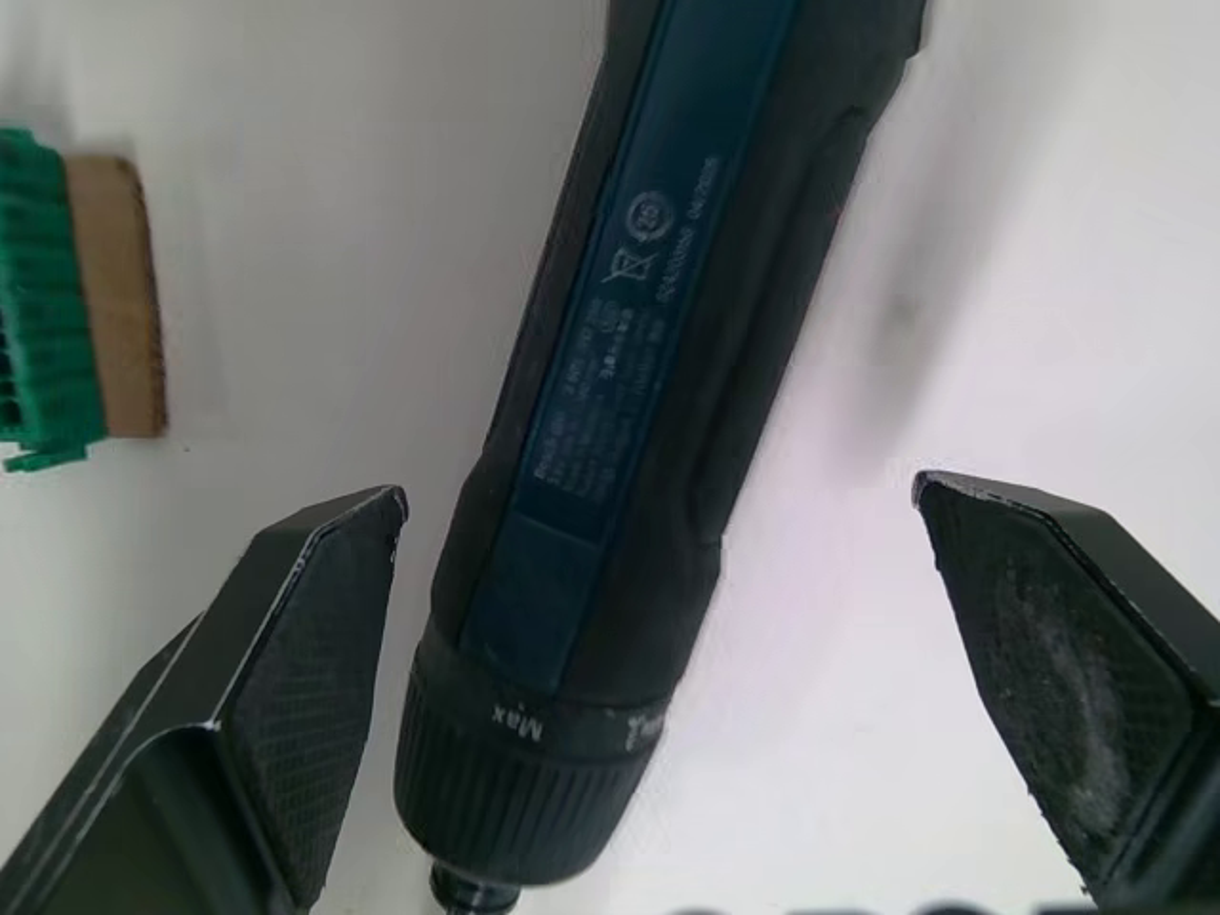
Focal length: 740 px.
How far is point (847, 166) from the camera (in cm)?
8.8
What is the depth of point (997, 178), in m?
0.10
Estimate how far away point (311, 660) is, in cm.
7.3
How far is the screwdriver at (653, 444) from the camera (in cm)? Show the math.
Actual size ≈ 3.3 cm
Endpoints: (502, 388), (745, 479)
Size in the image = √((745 − 502)² + (479 − 388)²) = 259 px
Distance from the camera = focal length × actual size ÷ size in the image = 740 × 3.3 ÷ 259 = 9.4 cm
